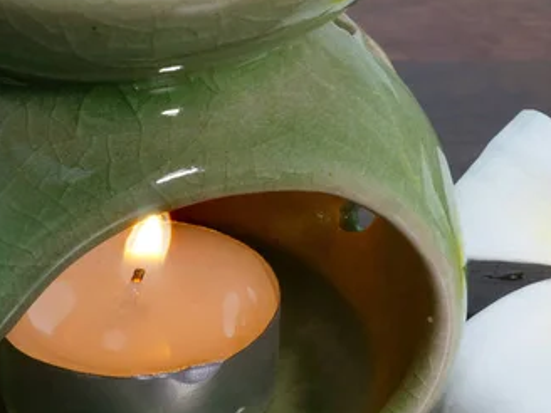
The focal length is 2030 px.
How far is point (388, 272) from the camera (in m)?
0.286
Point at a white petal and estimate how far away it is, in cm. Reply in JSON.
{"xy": [548, 203], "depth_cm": 29.6}
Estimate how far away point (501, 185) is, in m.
0.295
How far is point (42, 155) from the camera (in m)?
0.238
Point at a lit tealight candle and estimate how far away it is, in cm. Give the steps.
Position in the image: (153, 303)
Edges: (9, 336), (274, 276)
Apparent span = sqrt((274 - 9)^2 + (336 - 276)^2) = 272 px
Physical span: about 3.9 cm
Distance = focal length * physical span / apparent span = 2030 * 3.9 / 272 = 29.1 cm
